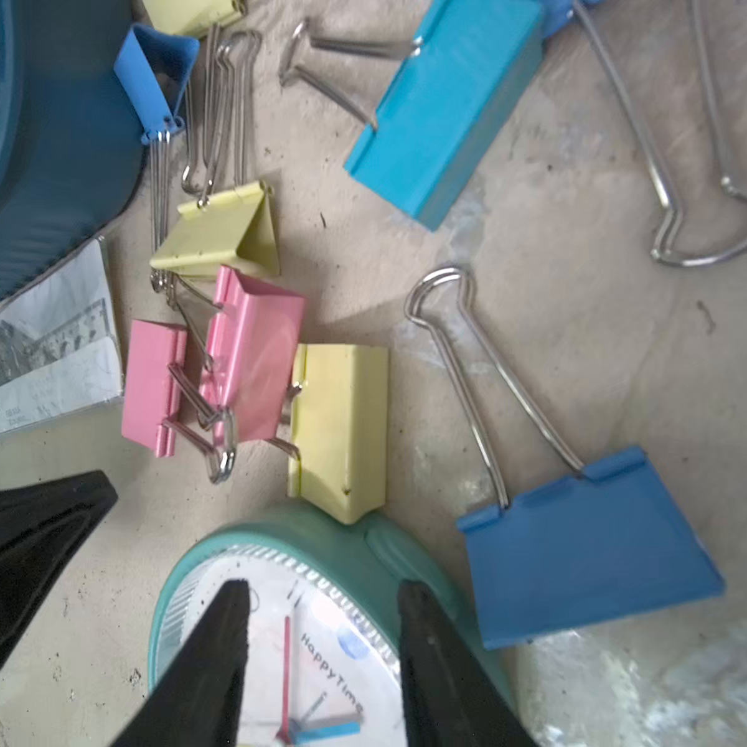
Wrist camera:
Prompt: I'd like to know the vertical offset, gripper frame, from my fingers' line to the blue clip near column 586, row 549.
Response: Approximately 0.007 metres up.

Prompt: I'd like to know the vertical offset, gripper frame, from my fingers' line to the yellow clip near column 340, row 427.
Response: Approximately 0.014 metres up.

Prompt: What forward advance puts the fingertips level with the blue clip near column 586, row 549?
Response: Approximately 0.010 metres.

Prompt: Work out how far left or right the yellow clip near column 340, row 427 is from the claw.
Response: Roughly 0.004 metres to the right.

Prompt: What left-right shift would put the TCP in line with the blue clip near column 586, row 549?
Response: 0.062 metres to the right to line up with the blue clip near column 586, row 549.

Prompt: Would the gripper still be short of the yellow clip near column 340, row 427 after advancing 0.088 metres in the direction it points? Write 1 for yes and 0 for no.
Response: 0

